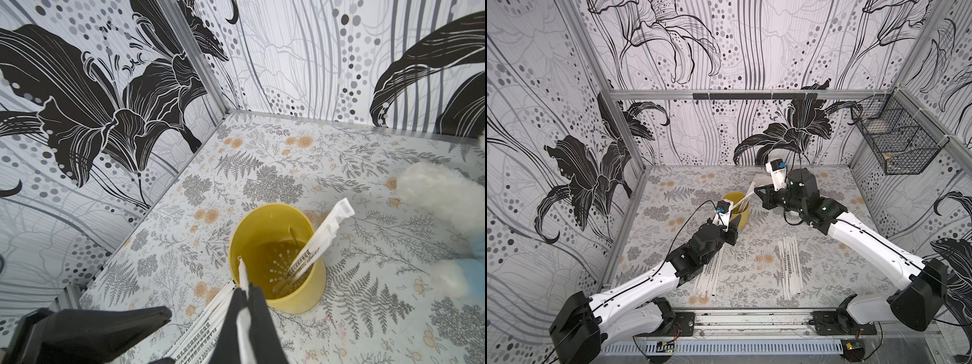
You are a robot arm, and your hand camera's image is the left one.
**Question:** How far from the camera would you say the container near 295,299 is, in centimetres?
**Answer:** Roughly 23.2 centimetres from the viewpoint.

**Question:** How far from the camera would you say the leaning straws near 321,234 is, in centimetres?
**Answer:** Roughly 20.0 centimetres from the viewpoint.

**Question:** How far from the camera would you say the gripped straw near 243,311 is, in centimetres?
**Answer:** Roughly 7.6 centimetres from the viewpoint.

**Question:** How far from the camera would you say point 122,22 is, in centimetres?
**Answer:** Roughly 52.8 centimetres from the viewpoint.

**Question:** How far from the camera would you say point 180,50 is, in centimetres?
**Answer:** Roughly 65.5 centimetres from the viewpoint.

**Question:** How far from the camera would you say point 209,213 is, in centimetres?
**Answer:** Roughly 53.3 centimetres from the viewpoint.

